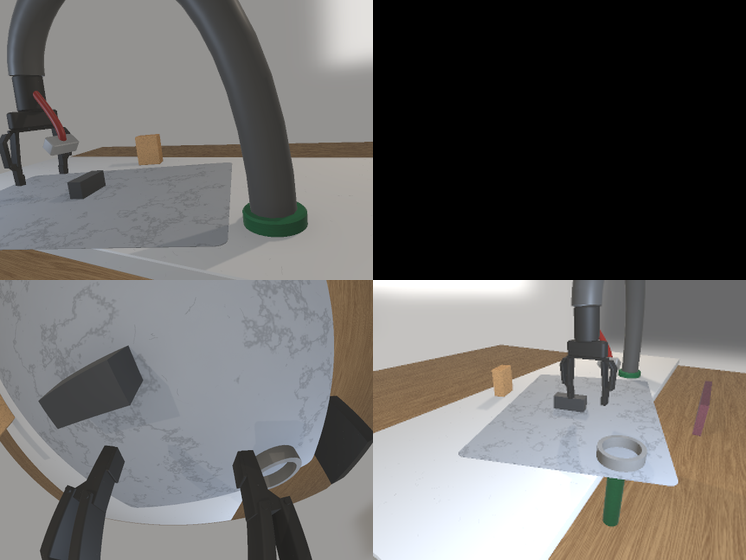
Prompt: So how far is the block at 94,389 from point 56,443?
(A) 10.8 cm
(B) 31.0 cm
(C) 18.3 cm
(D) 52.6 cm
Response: C

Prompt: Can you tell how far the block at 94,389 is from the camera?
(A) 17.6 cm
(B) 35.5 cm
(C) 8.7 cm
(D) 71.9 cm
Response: C

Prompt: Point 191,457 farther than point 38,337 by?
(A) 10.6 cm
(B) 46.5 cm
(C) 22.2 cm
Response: A

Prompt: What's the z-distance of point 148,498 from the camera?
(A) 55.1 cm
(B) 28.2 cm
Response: B

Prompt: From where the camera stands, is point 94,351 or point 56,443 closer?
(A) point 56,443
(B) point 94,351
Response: B

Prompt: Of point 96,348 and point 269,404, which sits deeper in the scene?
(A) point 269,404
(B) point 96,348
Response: A

